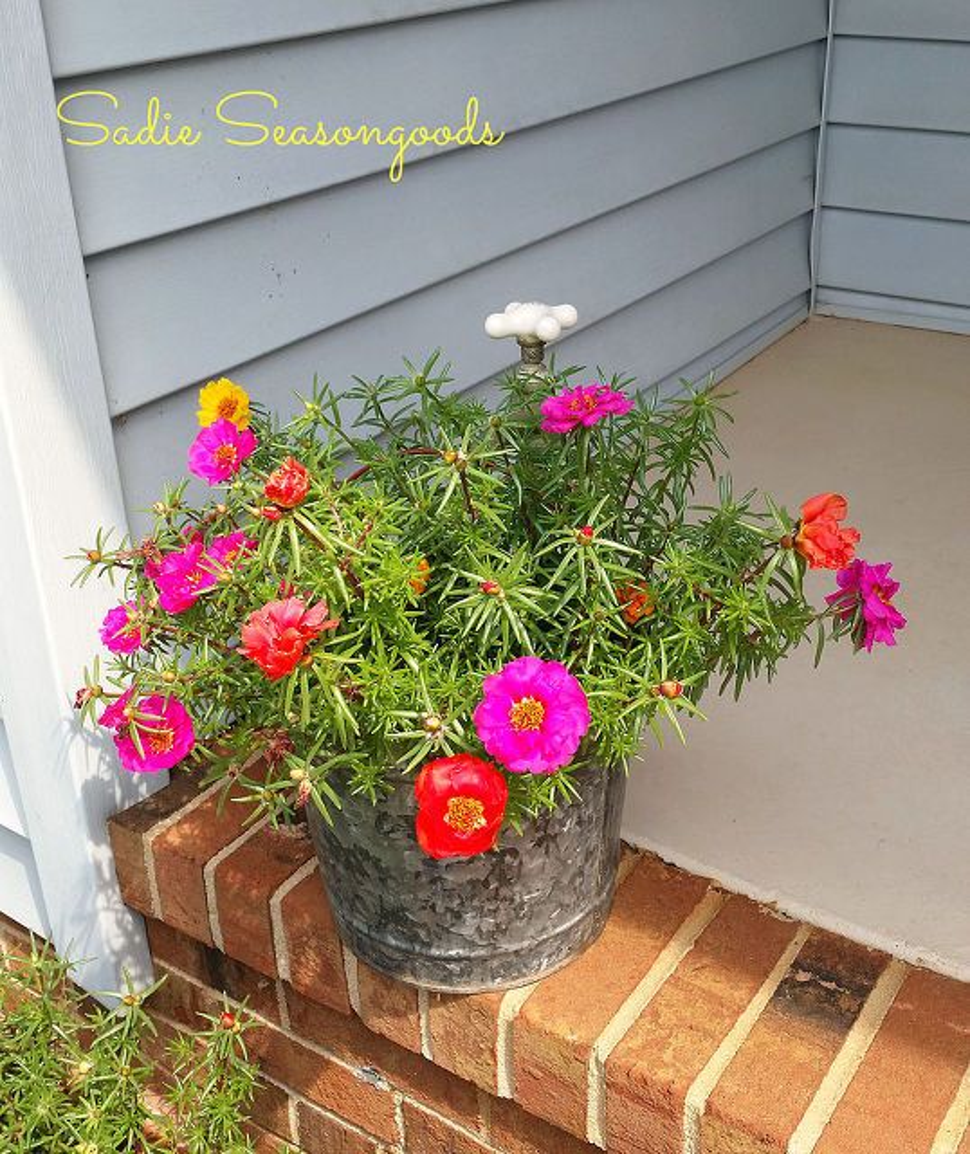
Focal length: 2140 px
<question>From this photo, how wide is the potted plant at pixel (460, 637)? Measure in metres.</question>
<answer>Roughly 0.493 m.</answer>
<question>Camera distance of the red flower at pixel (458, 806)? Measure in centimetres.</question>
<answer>Roughly 120.2 cm.</answer>
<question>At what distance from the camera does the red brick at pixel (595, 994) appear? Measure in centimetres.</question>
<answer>Roughly 138.4 cm.</answer>
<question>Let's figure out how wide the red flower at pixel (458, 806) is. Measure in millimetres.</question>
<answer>Roughly 59 mm.</answer>
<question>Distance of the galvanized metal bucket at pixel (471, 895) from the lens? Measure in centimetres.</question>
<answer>Roughly 133.1 cm.</answer>
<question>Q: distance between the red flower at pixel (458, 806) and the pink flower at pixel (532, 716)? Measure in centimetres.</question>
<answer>Roughly 6.6 cm.</answer>
